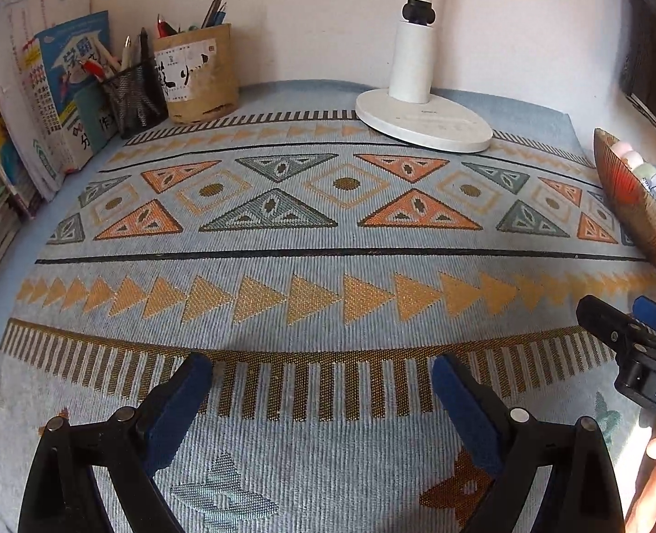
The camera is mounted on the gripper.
What depth does the camera see the brown pen cup at pixel column 197, row 77 at?
236 millimeters

What depth does the camera see the point at column 415, row 181 at?
202 millimeters

What depth does the camera see the point at column 291, row 120 at?
272 millimeters

